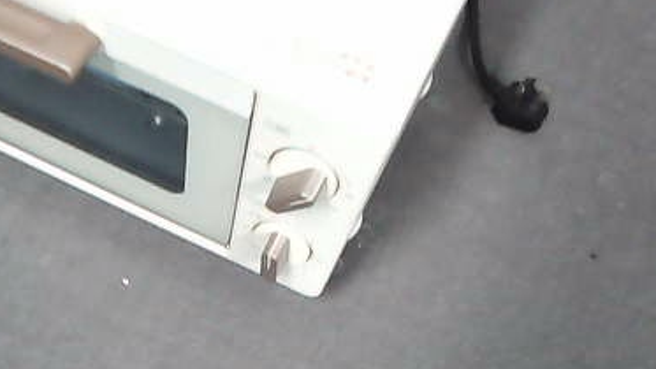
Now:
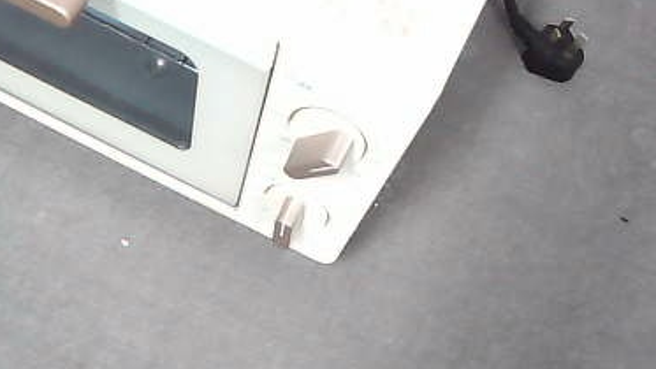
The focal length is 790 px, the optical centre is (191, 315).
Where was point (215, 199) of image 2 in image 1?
[208, 239]
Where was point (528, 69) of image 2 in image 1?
[498, 122]
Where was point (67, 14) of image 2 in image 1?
[70, 72]
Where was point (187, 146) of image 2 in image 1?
[181, 190]
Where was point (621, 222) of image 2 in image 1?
[591, 258]
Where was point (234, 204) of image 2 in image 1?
[226, 243]
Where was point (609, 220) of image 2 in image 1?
[579, 257]
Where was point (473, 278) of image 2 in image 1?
[452, 311]
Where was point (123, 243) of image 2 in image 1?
[124, 282]
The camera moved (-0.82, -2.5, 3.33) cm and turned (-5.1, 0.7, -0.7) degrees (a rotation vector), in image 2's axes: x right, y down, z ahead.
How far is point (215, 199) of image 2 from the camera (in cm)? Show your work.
Same point in image 1: (208, 239)
Lens distortion: small
Without the rotation = (208, 239) rotated by (5.1, -0.7, 0.7) degrees = (200, 167)
Disparity in y = 167 - 199 = -32 px
Pixels from centre = 167 - 315 = -148 px
Depth = (focal length * move down - pixels from centre * move ahead) / disparity = (790 * (-2.5) - (-148) * 3.33) / (-32) = (-1975 - (-492.84)) / (-32) = -1482.16 / (-32) = 46.3 cm
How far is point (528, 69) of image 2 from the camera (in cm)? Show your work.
Same point in image 1: (498, 122)
Lens distortion: small
Without the rotation = (498, 122) rotated by (5.1, -0.7, 0.7) degrees = (498, 51)
Disparity in x = 498 - 528 = -30 px
Pixels from centre = 498 - 191 = 307 px
Depth = (focal length * move right - pixels from centre * move ahead) / disparity = (790 * (-0.82) - 307 * 3.33) / (-30) = (-647.8 - 1022.31) / (-30) = -1670.11 / (-30) = 55.7 cm
